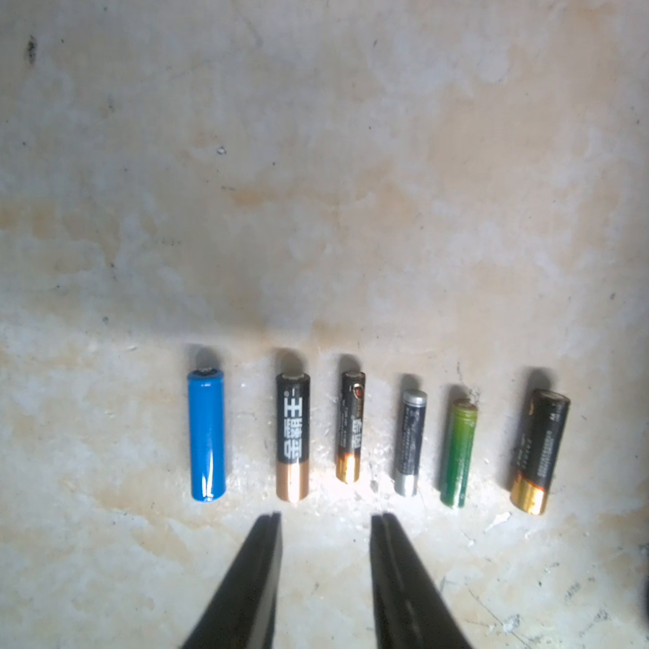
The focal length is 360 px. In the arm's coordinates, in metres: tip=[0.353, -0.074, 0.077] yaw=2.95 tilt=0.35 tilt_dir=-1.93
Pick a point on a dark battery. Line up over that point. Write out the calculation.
Dark battery: pixel (353, 379)
Going straight down, the gripper lands at: (327, 431)
Offset right in the picture ≈ 0.010 m
Offset up in the picture ≈ 0.023 m
Picture right, in the arm's axes = (cos(yaw), sin(yaw)) = (cos(2.95), sin(2.95)) = (-0.982, 0.190)
Picture up, in the arm's axes = (-sin(yaw), cos(yaw)) = (-0.190, -0.982)
Move = offset right × picture right + offset up × picture up = 0.010 × (-0.982, 0.190) + 0.023 × (-0.190, -0.982) = (-0.014, -0.021) m
Goal = tip + move = (0.353, -0.074) + (-0.014, -0.021) = (0.339, -0.095) m
Length of the move = √((-0.014)² + (-0.021)²) = 0.025 m
Already lined up (within 0.02 m)? 0.025 ≥ 0.02, so no
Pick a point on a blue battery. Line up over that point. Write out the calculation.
Blue battery: pixel (205, 379)
Going straight down, the gripper lands at: (327, 431)
Offset right in the picture ≈ -0.047 m
Offset up in the picture ≈ 0.026 m
Picture right, in the arm's axes = (cos(yaw), sin(yaw)) = (cos(2.95), sin(2.95)) = (-0.982, 0.190)
Picture up, in the arm's axes = (-sin(yaw), cos(yaw)) = (-0.190, -0.982)
Move = offset right × picture right + offset up × picture up = -0.047 × (-0.982, 0.190) + 0.026 × (-0.190, -0.982) = (0.041, -0.034) m
Goal = tip + move = (0.353, -0.074) + (0.041, -0.034) = (0.394, -0.108) m
Length of the move = √(0.041² + (-0.034)²) = 0.053 m
Already lined up (within 0.02 m)? 0.053 ≥ 0.02, so no
